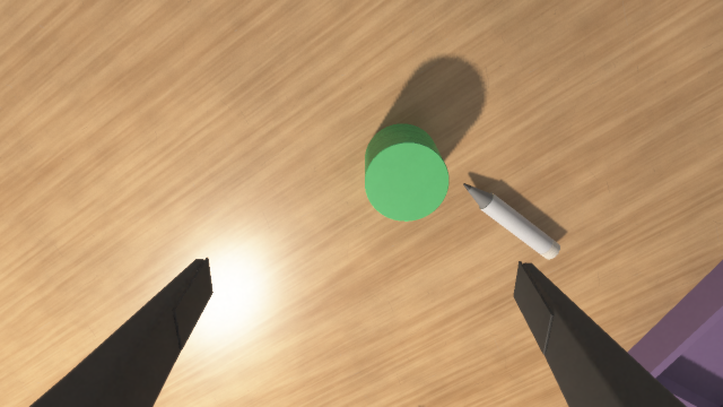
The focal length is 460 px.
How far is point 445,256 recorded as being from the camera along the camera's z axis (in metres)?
0.35

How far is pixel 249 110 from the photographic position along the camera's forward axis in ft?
1.00

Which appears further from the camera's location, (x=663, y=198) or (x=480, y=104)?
(x=663, y=198)

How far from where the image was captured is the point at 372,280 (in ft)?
1.17

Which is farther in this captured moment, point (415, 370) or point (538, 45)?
point (415, 370)

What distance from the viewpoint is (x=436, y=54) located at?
0.29 meters

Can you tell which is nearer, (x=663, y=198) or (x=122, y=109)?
(x=122, y=109)

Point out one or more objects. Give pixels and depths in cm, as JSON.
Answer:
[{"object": "cylinder", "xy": [404, 173], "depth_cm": 27.3}, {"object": "marker", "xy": [514, 222], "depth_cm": 32.1}]

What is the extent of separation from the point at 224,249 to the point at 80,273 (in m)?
0.12

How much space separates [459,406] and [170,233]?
285mm

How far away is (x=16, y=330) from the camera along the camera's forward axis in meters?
0.38

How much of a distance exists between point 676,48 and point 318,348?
33.4 centimetres

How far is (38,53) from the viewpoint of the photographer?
0.962ft

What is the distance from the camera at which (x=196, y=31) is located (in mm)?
287

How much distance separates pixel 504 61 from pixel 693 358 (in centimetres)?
29.9

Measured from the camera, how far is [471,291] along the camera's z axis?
1.182 ft

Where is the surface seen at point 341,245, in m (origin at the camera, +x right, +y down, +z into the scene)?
(-0.015, 0.032, 0.346)

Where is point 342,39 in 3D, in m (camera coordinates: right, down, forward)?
(-0.012, -0.103, 0.289)
